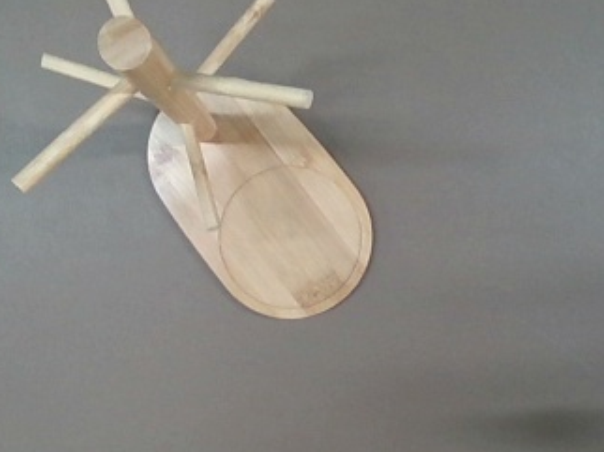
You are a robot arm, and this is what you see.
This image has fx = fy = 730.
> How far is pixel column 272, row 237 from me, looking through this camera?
Approximately 24.2 in.
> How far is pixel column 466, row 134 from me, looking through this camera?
Approximately 24.7 in.
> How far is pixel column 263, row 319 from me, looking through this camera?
Approximately 24.6 in.
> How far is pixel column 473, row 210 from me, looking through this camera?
Approximately 24.7 in.
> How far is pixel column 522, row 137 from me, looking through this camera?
Approximately 24.8 in.
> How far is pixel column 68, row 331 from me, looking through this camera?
Approximately 24.5 in.
